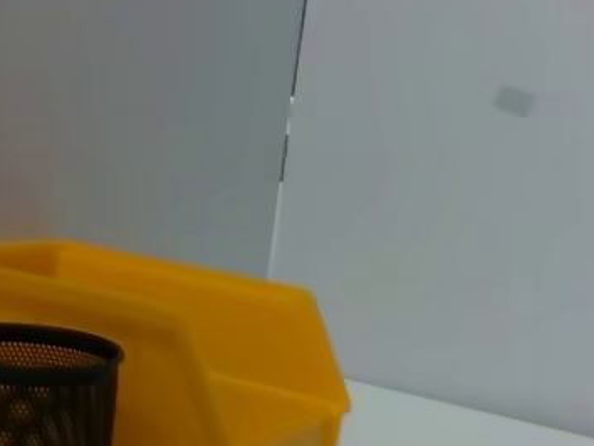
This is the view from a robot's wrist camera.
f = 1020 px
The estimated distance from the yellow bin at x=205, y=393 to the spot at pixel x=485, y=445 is 37.0 centimeters.
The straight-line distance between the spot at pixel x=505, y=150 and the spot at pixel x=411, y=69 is 10.9 centimeters.
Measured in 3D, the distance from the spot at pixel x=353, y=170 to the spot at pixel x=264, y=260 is 11.7 centimeters.
